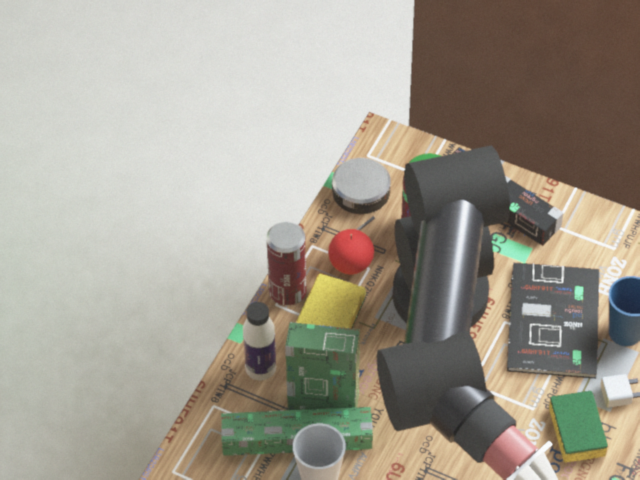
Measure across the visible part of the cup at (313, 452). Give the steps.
Real span ≈ 6.5 cm
Edges: (294, 452), (344, 452)
Apparent span = 344 - 294 = 50 px
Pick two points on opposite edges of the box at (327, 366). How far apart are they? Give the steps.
Real span ≈ 9.6 cm
Edges: (286, 366), (358, 366)
Apparent span = 358 - 286 = 72 px
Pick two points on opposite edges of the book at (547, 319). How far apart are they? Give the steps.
Real span ≈ 12.0 cm
Edges: (510, 318), (597, 322)
Apparent span = sqrt((597 - 510)^2 + (322 - 318)^2) = 87 px
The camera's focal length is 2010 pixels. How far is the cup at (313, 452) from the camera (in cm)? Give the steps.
Depth = focal length * real span / apparent span = 2010 * 6.5 / 50 = 261.3 cm
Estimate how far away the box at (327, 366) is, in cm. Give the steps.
Depth = focal length * real span / apparent span = 2010 * 9.6 / 72 = 268.0 cm
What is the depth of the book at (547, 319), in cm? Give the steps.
Depth = focal length * real span / apparent span = 2010 * 12.0 / 87 = 277.2 cm
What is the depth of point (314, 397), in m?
2.678
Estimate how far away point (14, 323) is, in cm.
365.1
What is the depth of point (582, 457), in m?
2.666
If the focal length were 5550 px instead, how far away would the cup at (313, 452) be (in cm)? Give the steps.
Depth = focal length * real span / apparent span = 5550 * 6.5 / 50 = 721.5 cm
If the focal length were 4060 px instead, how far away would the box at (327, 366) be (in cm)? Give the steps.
Depth = focal length * real span / apparent span = 4060 * 9.6 / 72 = 541.3 cm
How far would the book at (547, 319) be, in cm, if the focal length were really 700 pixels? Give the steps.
Depth = focal length * real span / apparent span = 700 * 12.0 / 87 = 96.6 cm
